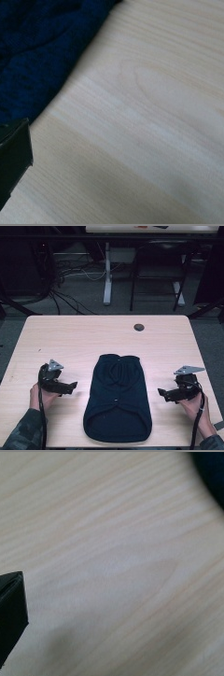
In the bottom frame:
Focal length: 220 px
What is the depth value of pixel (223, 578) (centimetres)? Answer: 13.3
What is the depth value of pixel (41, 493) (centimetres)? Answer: 16.2
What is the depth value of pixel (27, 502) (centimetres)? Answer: 15.8
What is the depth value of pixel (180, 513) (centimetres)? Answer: 15.4
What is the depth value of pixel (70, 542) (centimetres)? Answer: 14.4
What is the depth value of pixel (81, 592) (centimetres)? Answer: 12.9
